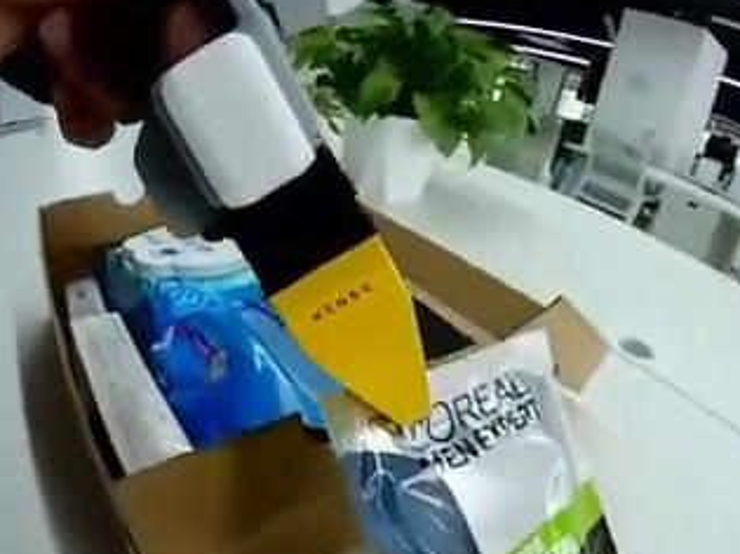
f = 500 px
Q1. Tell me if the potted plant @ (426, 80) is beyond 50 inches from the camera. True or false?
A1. false

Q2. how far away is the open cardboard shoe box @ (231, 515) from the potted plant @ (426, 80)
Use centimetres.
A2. 62 centimetres

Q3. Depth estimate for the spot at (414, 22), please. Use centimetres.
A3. 59 centimetres

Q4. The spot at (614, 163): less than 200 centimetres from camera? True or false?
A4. false

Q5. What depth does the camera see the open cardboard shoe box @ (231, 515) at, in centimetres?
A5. 14 centimetres

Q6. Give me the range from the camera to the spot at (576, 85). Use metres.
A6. 5.35 metres

